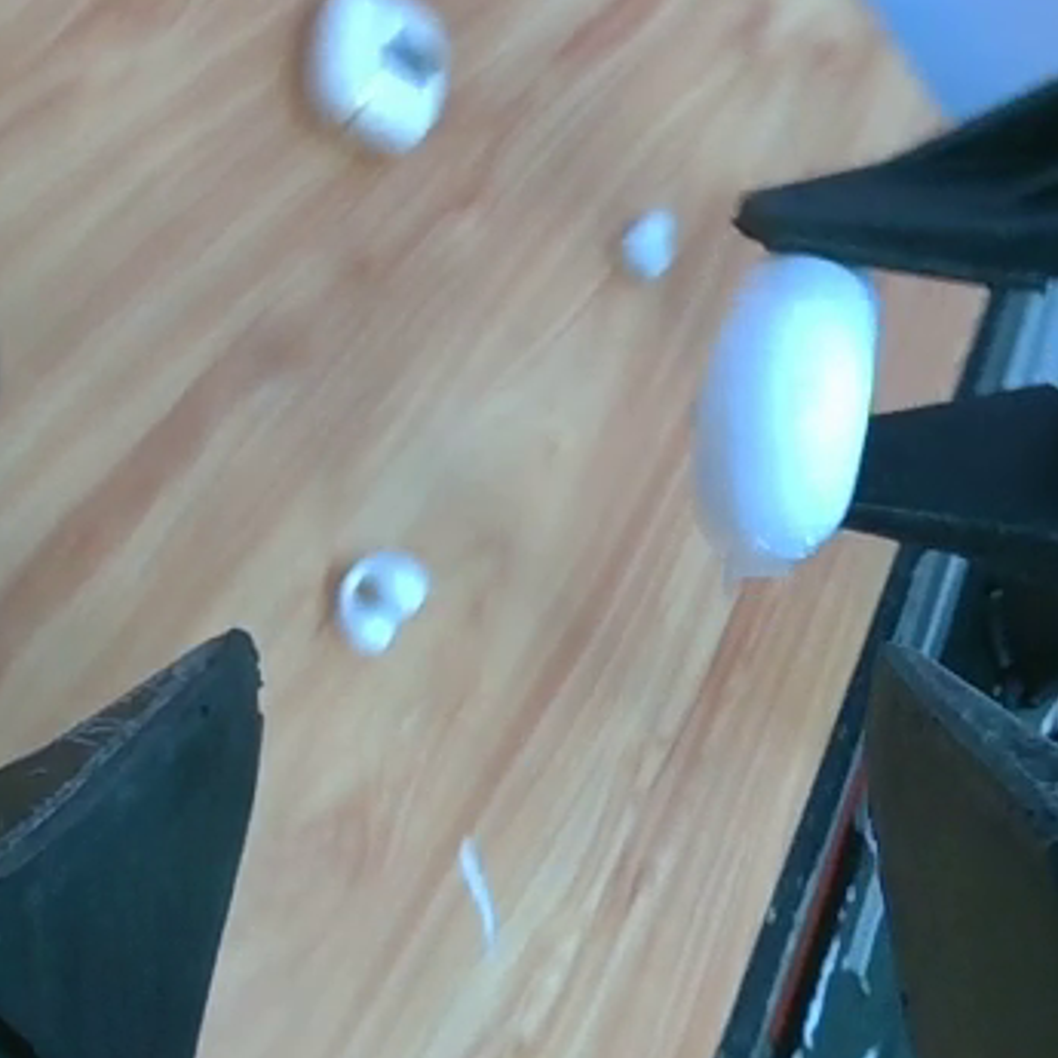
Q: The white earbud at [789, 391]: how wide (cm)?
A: 2.4
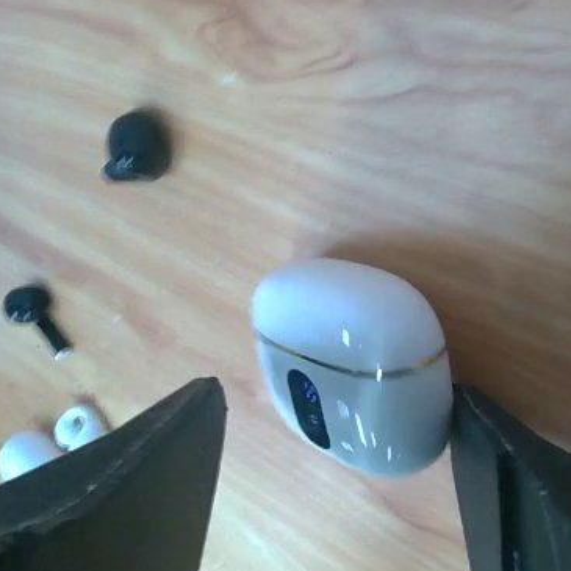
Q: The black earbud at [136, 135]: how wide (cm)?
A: 1.7
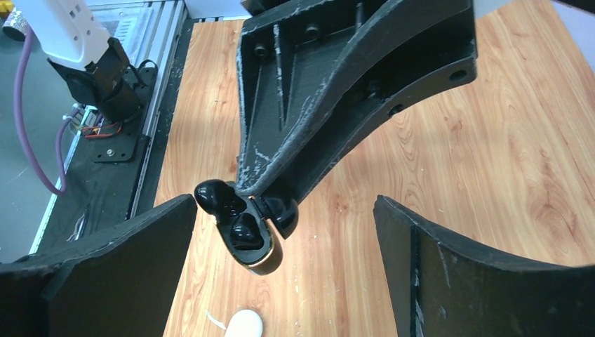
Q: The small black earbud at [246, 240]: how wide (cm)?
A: 1.4
